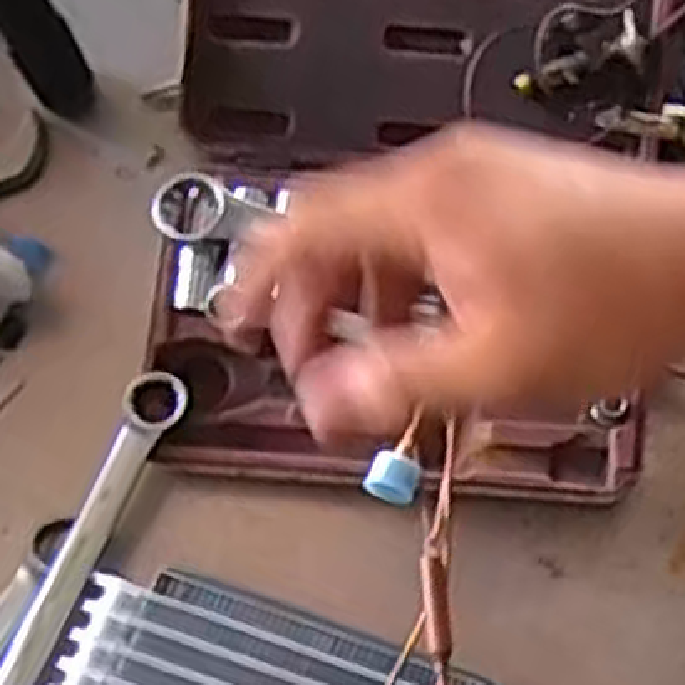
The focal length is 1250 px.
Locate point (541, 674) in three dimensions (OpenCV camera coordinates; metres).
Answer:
(0.093, 0.155, 0.565)

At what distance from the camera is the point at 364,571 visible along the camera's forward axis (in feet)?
1.95

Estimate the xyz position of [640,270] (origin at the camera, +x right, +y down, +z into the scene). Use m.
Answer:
(0.082, -0.020, 0.339)

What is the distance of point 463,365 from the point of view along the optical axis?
352 millimetres

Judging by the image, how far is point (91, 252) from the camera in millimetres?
640

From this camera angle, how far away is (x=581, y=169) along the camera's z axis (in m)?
0.36

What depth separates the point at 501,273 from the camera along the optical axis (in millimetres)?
343

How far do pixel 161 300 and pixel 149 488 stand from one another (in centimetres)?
9.1

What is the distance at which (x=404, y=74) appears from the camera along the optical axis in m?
0.64

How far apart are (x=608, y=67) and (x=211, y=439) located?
25.9 cm

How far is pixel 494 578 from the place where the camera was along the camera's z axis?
581mm

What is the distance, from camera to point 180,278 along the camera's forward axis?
0.60m

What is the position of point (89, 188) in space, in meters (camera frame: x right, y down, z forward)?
(-0.126, -0.076, 0.657)

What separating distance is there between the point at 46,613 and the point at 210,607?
104 mm

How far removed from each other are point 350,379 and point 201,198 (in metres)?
0.27

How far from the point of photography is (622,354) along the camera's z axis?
34.9cm

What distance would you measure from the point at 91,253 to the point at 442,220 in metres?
0.33
